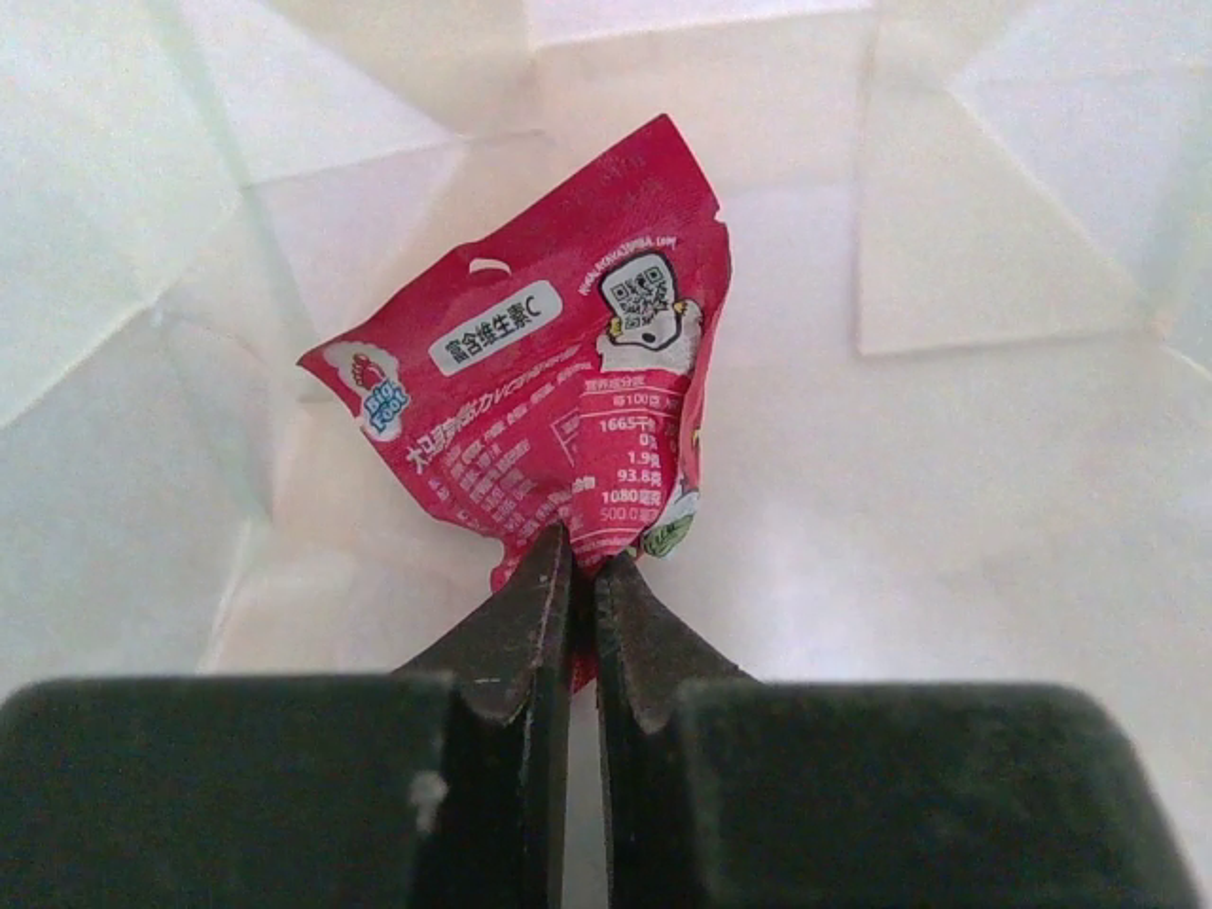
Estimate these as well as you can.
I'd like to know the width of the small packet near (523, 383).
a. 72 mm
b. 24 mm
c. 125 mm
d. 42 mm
a. 72 mm
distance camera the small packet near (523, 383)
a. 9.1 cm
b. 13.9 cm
b. 13.9 cm
